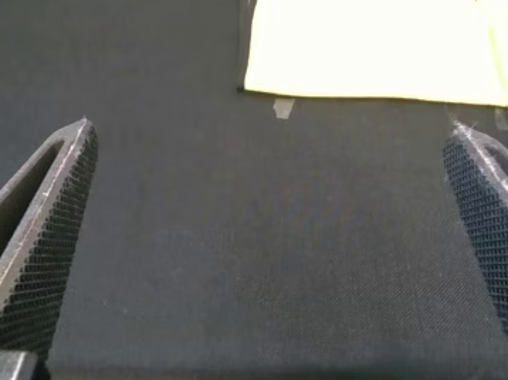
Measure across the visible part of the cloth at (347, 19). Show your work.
Actual size ≈ 25.8 cm
Edge pixels: (252, 15), (486, 26)
Size in the image = √((486 - 252)² + (26 - 15)²) = 234 px
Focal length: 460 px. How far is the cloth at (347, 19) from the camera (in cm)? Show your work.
Depth = focal length × actual size / size in the image = 460 × 25.8 / 234 = 50.7 cm
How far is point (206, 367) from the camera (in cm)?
28.3
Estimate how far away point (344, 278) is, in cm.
32.3
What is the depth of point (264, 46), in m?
0.483
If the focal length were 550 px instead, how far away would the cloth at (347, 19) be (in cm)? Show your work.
Depth = focal length × actual size / size in the image = 550 × 25.8 / 234 = 60.6 cm
